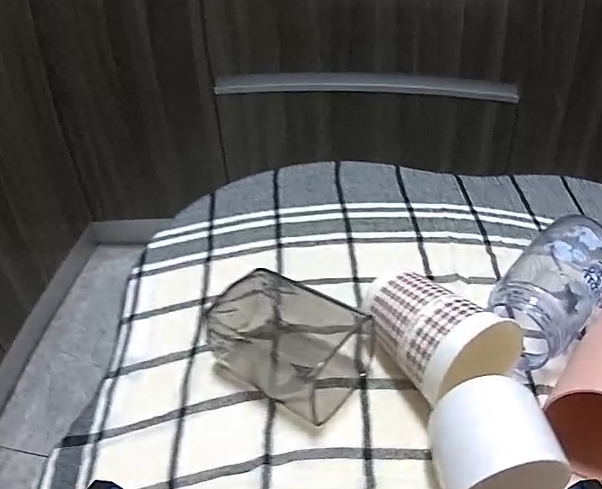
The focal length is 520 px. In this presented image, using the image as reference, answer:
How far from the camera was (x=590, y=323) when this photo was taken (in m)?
0.304

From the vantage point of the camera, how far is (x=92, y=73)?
1005 millimetres

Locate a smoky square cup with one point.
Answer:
(288,348)

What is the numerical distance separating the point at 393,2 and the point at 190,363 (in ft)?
2.457

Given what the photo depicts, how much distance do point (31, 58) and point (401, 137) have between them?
793 millimetres

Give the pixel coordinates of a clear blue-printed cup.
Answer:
[562, 289]

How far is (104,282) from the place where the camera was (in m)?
1.188

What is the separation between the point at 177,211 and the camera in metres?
1.203

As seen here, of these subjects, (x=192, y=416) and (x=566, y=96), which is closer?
(x=192, y=416)

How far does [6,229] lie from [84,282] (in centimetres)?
30.8

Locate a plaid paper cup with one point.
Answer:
[440,335]

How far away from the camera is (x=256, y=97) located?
100.1cm

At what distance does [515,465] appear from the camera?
0.684ft

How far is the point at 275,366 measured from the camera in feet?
1.090

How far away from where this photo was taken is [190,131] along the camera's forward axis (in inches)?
42.12

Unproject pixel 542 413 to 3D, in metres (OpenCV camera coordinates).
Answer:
(0.122, 0.083, 0.231)

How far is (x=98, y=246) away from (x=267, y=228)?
0.969 meters

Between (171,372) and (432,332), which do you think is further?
(171,372)

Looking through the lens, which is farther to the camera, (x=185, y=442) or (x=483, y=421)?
(x=185, y=442)

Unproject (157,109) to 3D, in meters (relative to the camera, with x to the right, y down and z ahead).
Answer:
(-0.303, -0.292, 1.042)

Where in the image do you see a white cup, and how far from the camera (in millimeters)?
[495,454], 218 millimeters
